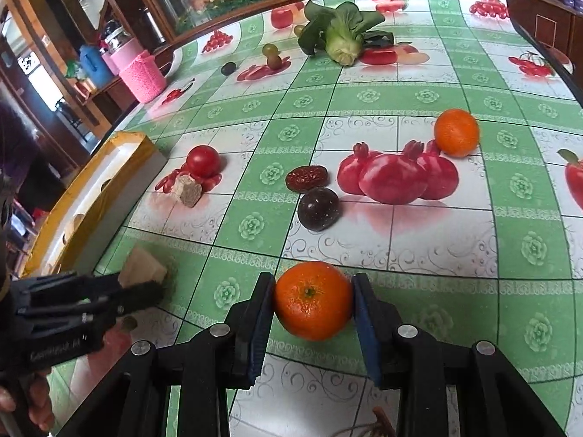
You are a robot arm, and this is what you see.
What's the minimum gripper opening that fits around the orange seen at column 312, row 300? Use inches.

Just about 1.3in.

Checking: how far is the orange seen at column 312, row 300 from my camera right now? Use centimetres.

9.9cm, roughly.

